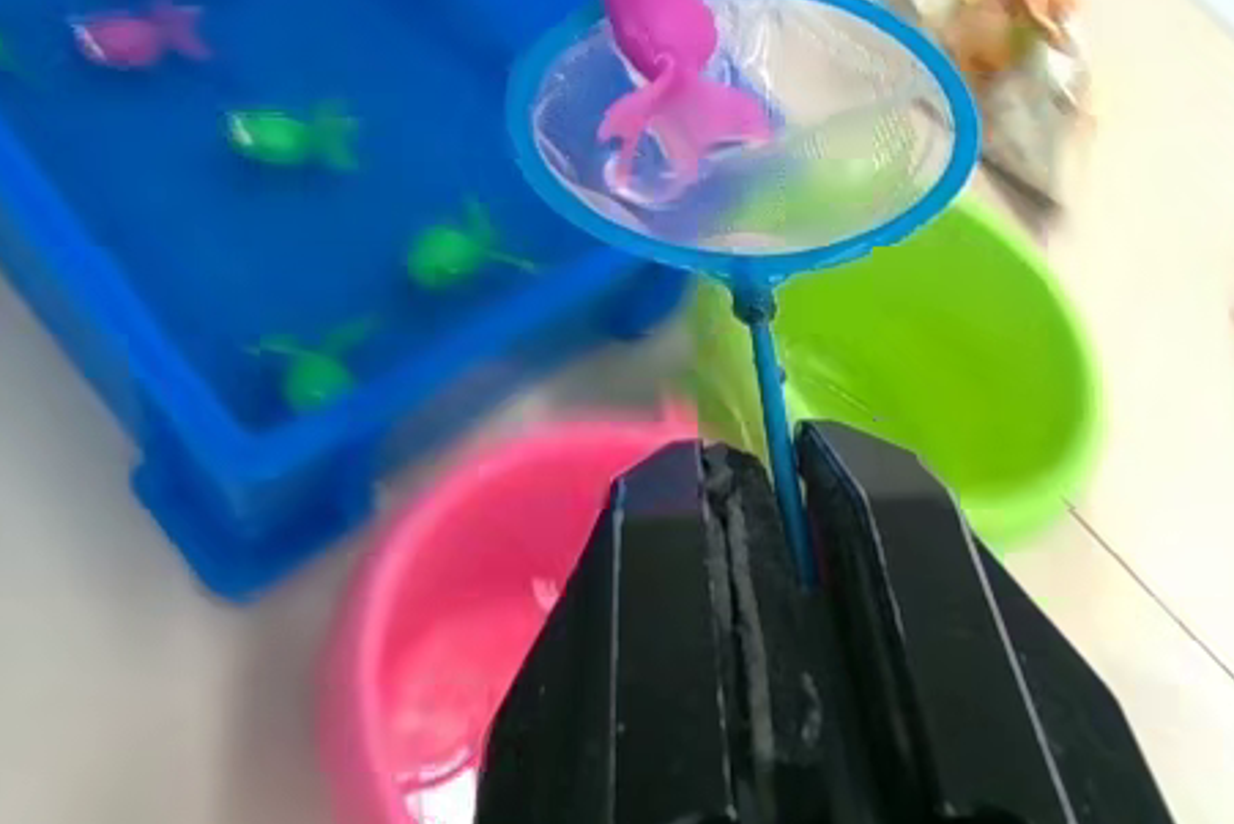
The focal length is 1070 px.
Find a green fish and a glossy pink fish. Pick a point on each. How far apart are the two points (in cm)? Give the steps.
Green fish: at (269, 138), depth ≈ 31.0 cm
Glossy pink fish: at (124, 42), depth ≈ 31.0 cm
Offset across the image ≈ 5.1 cm
Depth offset = 31.0 − 31.0 = 0.0 cm
Distance = √(offset across the image² + depth offset²) = √(5.1² + 0.0²) = 5.1 cm
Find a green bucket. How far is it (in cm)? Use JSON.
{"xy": [945, 343], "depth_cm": 34.5}
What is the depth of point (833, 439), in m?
0.086
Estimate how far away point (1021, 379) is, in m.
0.332
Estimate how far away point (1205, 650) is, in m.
0.387
